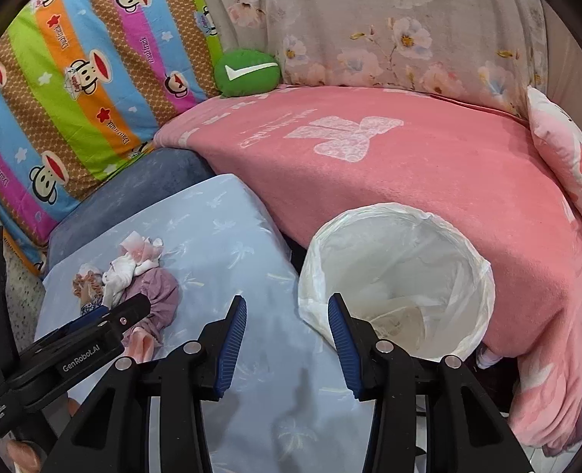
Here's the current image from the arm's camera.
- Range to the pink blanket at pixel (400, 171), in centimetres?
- About 36.4 cm
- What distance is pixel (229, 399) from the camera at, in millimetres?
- About 202 mm
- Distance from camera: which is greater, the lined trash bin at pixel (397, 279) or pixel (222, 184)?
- Pixel (222, 184)
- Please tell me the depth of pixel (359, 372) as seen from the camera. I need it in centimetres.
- About 7.0 cm
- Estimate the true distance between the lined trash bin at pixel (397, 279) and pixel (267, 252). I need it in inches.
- About 10.1 in
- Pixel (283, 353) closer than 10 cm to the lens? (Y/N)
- N
